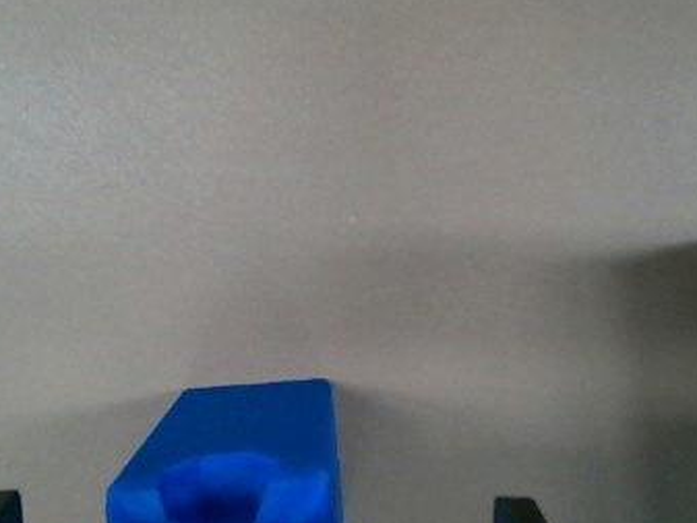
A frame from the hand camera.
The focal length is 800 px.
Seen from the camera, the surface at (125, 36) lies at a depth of 9.1 in.
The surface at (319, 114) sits 9.2 in from the camera.
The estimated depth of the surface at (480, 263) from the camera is 9.4 in.
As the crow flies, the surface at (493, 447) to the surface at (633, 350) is 2.0 in.
